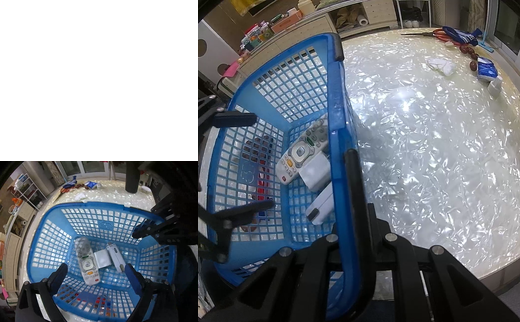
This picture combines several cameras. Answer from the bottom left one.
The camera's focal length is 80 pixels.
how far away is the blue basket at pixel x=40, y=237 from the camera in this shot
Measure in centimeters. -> 13.6
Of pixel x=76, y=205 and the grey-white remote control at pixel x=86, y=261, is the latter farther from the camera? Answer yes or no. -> Yes.
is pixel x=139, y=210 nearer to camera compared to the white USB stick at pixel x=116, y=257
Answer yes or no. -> Yes.
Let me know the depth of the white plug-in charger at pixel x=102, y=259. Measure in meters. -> 0.193
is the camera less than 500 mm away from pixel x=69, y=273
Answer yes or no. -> Yes.
